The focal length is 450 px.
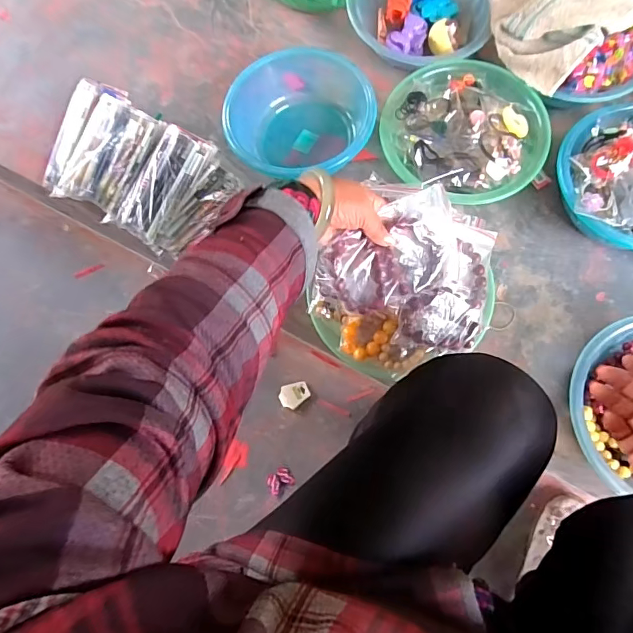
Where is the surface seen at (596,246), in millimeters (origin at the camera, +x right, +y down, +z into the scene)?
(416, -105, 636)

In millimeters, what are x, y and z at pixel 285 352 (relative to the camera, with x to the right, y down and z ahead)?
(-55, 63, 828)

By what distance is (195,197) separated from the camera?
0.65 metres

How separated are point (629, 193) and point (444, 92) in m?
0.29

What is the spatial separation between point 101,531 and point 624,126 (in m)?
0.74

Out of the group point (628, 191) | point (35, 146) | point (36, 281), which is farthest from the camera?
point (36, 281)

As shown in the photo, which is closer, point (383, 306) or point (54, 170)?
point (383, 306)

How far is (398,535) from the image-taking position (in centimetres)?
35.7

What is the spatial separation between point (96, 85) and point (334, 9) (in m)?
0.42

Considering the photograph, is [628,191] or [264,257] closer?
[264,257]

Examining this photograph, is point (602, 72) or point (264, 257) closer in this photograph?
point (264, 257)

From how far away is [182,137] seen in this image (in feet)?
2.03

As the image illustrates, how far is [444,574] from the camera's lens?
334 mm

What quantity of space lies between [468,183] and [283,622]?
582 mm

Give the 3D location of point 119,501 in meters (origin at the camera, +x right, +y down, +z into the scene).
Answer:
(-0.082, 0.077, 0.197)

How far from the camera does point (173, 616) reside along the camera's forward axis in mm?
191

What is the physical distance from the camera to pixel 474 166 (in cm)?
61.9

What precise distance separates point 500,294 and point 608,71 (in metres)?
0.37

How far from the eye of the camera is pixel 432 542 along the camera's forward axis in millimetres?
349

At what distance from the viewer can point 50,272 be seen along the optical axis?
89.1 centimetres

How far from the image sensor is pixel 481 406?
0.36m

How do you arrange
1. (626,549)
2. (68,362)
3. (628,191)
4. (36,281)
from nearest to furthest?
(68,362) → (626,549) → (628,191) → (36,281)
